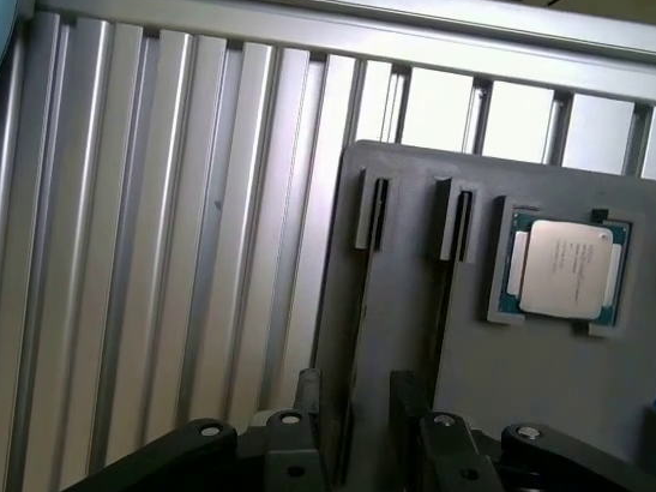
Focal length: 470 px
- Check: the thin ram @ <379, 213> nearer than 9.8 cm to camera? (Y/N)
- N.
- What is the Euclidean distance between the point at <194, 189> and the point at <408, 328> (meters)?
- I get 0.121 m.
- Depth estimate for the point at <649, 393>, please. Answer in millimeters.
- 227 mm.
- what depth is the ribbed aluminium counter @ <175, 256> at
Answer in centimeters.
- Maybe 22.5 cm.
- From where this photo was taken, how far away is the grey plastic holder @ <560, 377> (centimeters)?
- Roughly 22.5 cm.
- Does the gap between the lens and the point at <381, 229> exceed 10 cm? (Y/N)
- Y.
